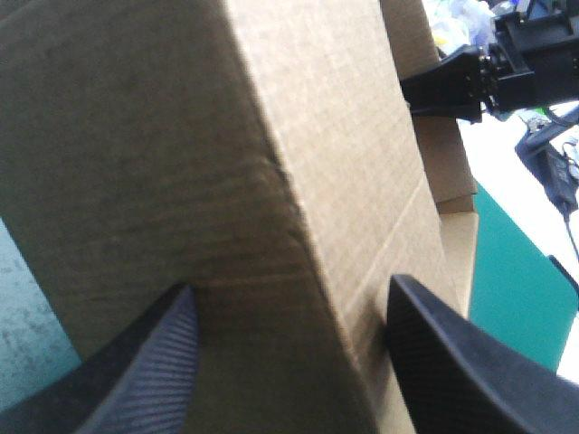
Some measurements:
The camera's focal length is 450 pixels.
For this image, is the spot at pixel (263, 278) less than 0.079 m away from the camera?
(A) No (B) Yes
A

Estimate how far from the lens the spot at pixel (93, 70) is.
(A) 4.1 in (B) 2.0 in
A

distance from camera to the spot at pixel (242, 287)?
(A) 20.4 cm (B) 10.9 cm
B

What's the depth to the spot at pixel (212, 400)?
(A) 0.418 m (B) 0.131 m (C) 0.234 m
B

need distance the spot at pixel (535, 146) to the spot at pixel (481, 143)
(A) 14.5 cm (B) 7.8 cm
A

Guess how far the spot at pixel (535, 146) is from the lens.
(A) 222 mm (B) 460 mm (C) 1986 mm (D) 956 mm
D

